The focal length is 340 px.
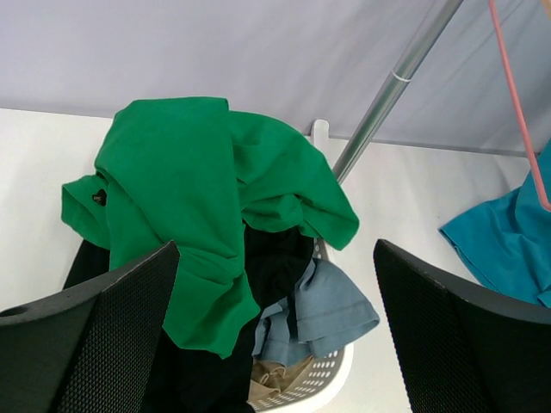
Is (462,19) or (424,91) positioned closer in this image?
(462,19)

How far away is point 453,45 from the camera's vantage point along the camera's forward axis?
0.534 m

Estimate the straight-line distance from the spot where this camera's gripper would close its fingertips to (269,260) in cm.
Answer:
20.3

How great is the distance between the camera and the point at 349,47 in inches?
20.59

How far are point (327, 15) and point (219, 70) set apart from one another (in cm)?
18.2

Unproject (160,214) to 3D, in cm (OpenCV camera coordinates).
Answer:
(-10.1, 0.5, 28.6)

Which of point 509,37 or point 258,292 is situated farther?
point 509,37

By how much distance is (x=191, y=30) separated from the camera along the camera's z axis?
0.478m

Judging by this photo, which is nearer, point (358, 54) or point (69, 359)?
point (69, 359)

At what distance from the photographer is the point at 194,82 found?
1.786 feet

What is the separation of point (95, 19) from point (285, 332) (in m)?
0.479

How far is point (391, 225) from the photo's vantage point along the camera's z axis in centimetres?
55.9

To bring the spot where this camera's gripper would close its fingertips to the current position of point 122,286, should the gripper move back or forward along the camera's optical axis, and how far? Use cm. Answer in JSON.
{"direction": "back", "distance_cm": 5.1}

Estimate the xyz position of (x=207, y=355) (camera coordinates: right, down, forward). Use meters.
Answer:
(-0.064, 0.133, 0.304)

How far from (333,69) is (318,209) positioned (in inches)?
11.28

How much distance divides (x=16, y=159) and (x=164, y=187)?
35.5cm

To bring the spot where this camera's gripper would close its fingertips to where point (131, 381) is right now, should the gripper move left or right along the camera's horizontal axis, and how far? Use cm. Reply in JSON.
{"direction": "left", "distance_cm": 4.4}

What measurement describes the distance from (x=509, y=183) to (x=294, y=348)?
58.3 cm

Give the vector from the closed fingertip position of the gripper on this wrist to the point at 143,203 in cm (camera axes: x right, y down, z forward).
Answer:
(-11.3, -2.3, 13.6)

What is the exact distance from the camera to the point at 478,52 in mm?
549

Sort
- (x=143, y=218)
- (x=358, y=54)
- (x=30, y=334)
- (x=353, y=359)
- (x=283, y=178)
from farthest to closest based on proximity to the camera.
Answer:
(x=358, y=54), (x=353, y=359), (x=283, y=178), (x=143, y=218), (x=30, y=334)

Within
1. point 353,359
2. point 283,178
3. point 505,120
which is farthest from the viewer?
point 505,120

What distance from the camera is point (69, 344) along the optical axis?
7.3cm

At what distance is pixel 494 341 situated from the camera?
6.8 cm

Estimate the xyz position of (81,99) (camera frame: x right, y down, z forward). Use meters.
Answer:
(-0.325, -0.181, 0.549)

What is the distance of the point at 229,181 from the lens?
305 mm

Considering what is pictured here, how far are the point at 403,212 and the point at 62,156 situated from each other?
55.7 centimetres
